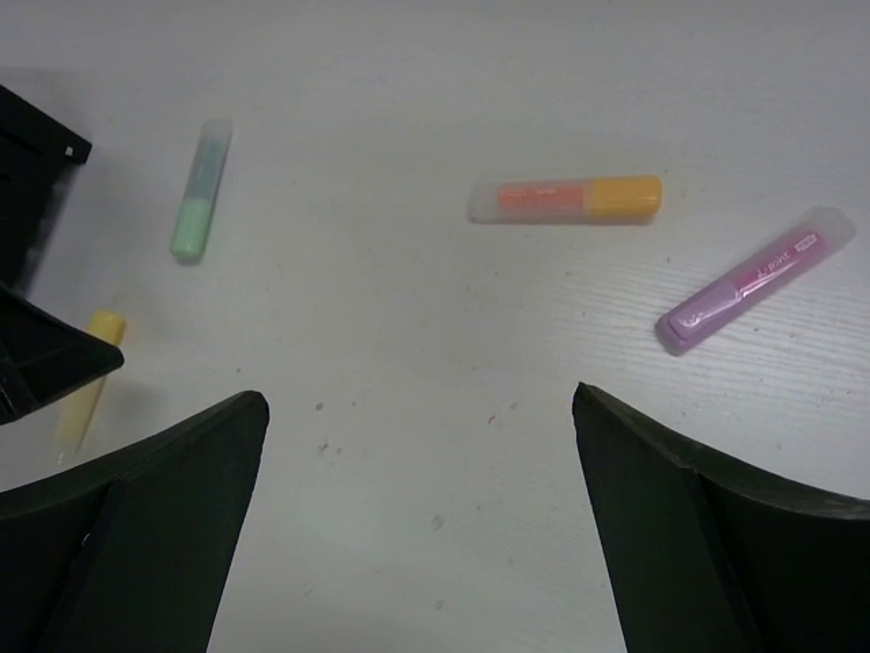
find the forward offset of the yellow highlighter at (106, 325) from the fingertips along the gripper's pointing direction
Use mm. 181 mm.
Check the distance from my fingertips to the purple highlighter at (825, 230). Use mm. 281 mm.
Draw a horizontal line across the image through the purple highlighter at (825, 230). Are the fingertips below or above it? Below.
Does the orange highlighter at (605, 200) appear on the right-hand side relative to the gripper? Yes.
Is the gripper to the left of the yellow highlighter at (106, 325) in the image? No.
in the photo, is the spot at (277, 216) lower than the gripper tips No.
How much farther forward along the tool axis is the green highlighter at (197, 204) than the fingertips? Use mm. 256 mm.
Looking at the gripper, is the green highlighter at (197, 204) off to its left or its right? Left.
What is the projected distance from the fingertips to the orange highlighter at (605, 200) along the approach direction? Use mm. 189 mm.
